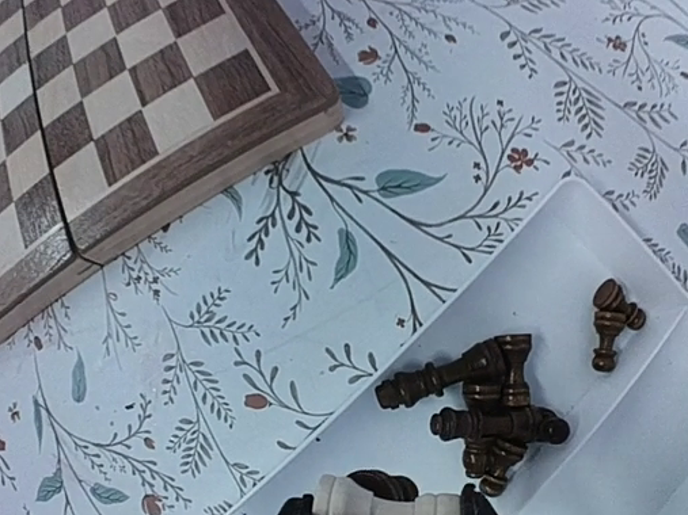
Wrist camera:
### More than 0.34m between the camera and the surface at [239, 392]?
nope

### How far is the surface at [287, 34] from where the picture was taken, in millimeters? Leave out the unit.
211

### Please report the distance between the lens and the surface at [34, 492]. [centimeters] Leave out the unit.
19.7

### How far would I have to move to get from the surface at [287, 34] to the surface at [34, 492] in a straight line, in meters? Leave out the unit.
0.281

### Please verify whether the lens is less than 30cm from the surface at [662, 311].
yep

